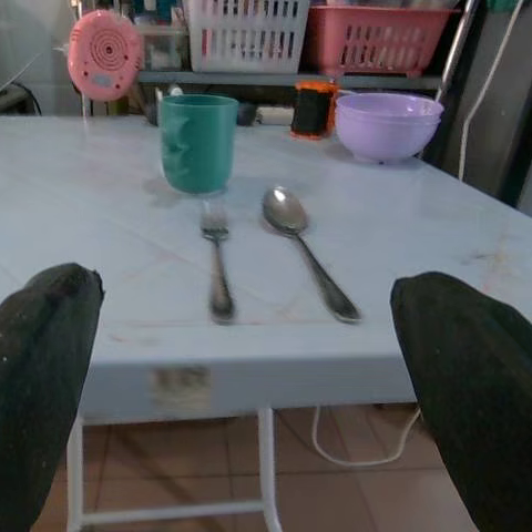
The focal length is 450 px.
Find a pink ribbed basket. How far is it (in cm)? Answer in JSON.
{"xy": [376, 39], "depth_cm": 80.7}
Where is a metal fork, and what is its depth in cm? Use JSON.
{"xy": [218, 269], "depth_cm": 31.8}
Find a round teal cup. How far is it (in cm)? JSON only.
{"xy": [196, 141], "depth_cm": 41.0}
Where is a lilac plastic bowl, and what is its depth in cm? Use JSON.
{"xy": [387, 125], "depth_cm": 55.1}
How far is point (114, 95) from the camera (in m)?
0.784
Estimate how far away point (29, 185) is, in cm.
47.4
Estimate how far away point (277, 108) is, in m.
0.797
